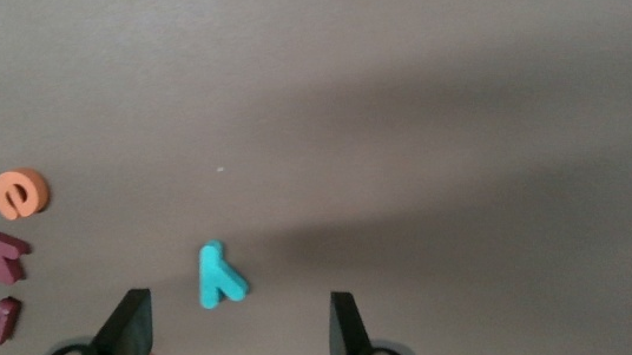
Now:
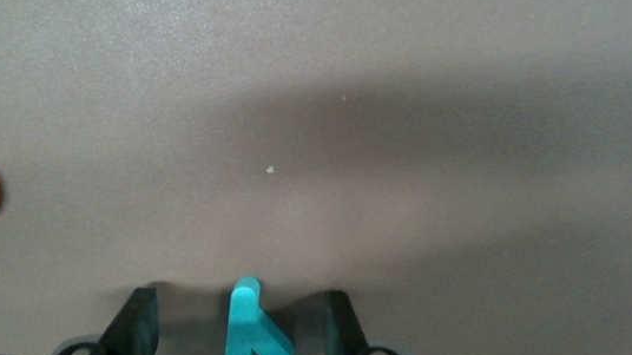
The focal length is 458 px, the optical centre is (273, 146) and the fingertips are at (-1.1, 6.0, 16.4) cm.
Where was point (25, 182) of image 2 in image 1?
[66, 184]
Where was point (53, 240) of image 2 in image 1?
[86, 222]
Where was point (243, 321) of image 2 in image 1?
[210, 270]
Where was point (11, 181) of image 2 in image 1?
[56, 184]
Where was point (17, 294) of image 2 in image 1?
[64, 260]
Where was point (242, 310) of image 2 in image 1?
[209, 263]
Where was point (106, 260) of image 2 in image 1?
[121, 234]
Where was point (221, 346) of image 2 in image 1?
[196, 285]
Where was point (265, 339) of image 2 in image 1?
[226, 280]
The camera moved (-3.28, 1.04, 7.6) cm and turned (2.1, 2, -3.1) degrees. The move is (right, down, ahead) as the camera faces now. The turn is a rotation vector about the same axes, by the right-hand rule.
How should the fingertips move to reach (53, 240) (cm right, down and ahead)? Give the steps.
Match in image 1: (86, 222)
Lens distortion: small
With the camera's turn undone = (86, 222) rotated by (-2.1, -2, 3.1) degrees = (61, 230)
Parallax in y = 230 - 240 = -10 px
Pixels from centre = 230 - 146 = 84 px
Depth = (focal length · move down - pixels from centre · move ahead) / parallax = (458 · 1.04 - 84 · 7.6) / (-10) = (476.32 - 638.4) / (-10) = -162.08 / (-10) = 16.2 cm
Right of the camera = (x - centre x) · depth / focal length = (53 - 273) · 16.2 / 458 = -7.8 cm
Down from the camera = (y - centre y) · depth / focal length = (240 - 146) · 16.2 / 458 = 3.3 cm
Offset = (right, down, depth) - fingertips = (-7.8, 3.3, 16.2) - (-1.1, 6.0, 16.4) = (-6.7, -2.7, -0.2) cm
Would closing now pinch that exact spot? no
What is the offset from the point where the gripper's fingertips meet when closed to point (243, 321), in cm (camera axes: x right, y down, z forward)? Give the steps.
Match in image 1: (210, 270)
Lens distortion: small
With the camera's turn undone = (210, 270) rotated by (-2.1, -2, 3.1) degrees = (186, 285)
Parallax in x = 186 - 243 = -57 px
Pixels from centre = 186 - 273 = -87 px
Depth = (focal length · move right - pixels from centre · move ahead) / parallax = (458 · (-3.28) - (-87) · 7.6) / (-57) = (-1502.24 - (-661.2)) / (-57) = -841.04 / (-57) = 14.8 cm
Right of the camera = (x - centre x) · depth / focal length = (243 - 273) · 14.8 / 458 = -1.0 cm
Down from the camera = (y - centre y) · depth / focal length = (321 - 146) · 14.8 / 458 = 5.7 cm
Offset = (right, down, depth) - fingertips = (-1.0, 5.7, 14.8) - (-1.1, 6.0, 16.4) = (0.1, -0.3, -1.6) cm
Would closing now pinch that exact spot? yes
